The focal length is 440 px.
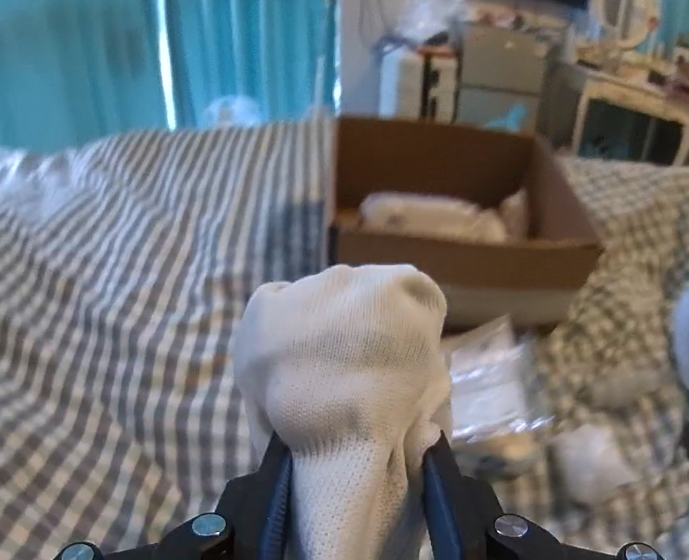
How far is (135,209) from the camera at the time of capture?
0.47 meters

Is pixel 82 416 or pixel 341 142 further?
pixel 341 142

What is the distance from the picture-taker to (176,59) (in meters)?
2.00

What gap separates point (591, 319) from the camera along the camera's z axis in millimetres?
369

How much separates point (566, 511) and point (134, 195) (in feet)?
1.79

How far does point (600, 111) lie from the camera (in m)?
1.94

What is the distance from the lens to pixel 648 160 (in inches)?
81.95

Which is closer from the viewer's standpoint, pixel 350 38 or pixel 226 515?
pixel 226 515

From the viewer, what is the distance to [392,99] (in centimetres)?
186.2

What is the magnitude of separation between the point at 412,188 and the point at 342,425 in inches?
16.06

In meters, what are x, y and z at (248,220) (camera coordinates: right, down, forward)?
(-0.100, -0.063, 0.453)

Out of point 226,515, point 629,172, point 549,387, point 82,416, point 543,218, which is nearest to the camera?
point 226,515

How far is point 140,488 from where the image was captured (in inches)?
8.99

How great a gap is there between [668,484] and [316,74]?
230.6 cm

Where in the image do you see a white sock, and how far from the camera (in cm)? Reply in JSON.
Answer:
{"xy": [346, 366], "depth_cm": 9.4}

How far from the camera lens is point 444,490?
8.0 centimetres

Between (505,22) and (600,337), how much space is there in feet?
6.14

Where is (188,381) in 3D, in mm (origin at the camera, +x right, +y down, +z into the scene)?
(-113, 71, 300)

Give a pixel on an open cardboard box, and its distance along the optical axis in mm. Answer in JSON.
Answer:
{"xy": [452, 273], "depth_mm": 308}
